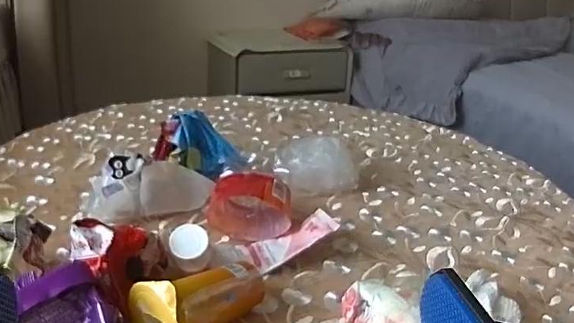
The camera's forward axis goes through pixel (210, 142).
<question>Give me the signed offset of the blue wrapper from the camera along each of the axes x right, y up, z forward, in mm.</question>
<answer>[-20, 4, 509]</answer>
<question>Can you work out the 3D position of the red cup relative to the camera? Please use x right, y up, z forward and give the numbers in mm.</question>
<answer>[28, -54, 426]</answer>
